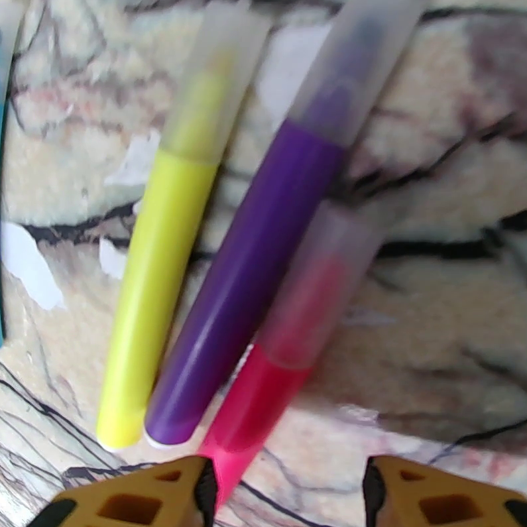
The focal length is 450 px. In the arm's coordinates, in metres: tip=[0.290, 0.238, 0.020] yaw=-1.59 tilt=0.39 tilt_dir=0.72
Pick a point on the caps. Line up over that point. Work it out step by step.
Caps: pixel (368, 50)
Where the gripper would land: (322, 397)
Error right in the picture: about 0.009 m
Error up in the picture: about 0.083 m
Picture right, in the arm's axes = (cos(yaw), sin(yaw)) = (cos(-1.59), sin(-1.59)) = (-0.019, -1.000)
Picture up, in the arm's axes = (-sin(yaw), cos(yaw)) = (1.000, -0.019)
Move = error right * picture right + error up * picture up = 0.009 * (-0.019, -1.000) + 0.083 * (1.000, -0.019) = (0.083, -0.011) m
Goal = tip + move = (0.290, 0.238) + (0.083, -0.011) = (0.373, 0.227) m
Distance to move = sqrt(0.083^2 + (-0.011)^2) = 0.084 m
Lined up to begin with (within 0.02 m)? 0.084 >= 0.02, so no
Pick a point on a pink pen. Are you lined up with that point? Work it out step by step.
Pink pen: pixel (262, 401)
Where the gripper would land: (322, 397)
Error right in the picture: about -0.011 m
Error up in the picture: about 0.005 m
Picture right, in the arm's axes = (cos(yaw), sin(yaw)) = (cos(-1.59), sin(-1.59)) = (-0.019, -1.000)
Picture up, in the arm's axes = (-sin(yaw), cos(yaw)) = (1.000, -0.019)
Move = error right * picture right + error up * picture up = -0.011 * (-0.019, -1.000) + 0.005 * (1.000, -0.019) = (0.005, 0.011) m
Goal = tip + move = (0.290, 0.238) + (0.005, 0.011) = (0.295, 0.249) m
Distance to move = sqrt(0.005^2 + 0.011^2) = 0.012 m
Lined up (within 0.02 m)? 0.012 < 0.02, so yes
